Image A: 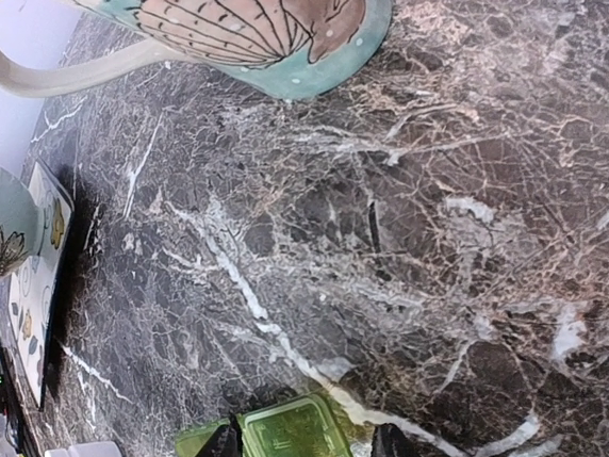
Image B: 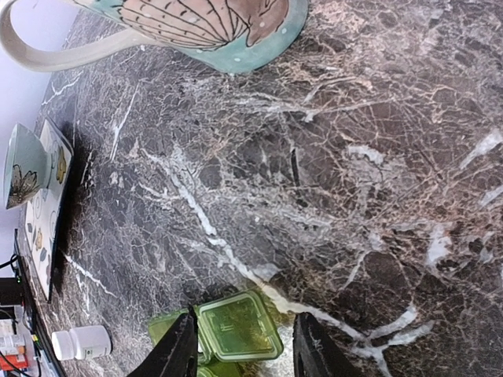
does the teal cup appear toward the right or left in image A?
left

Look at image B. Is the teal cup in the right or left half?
left

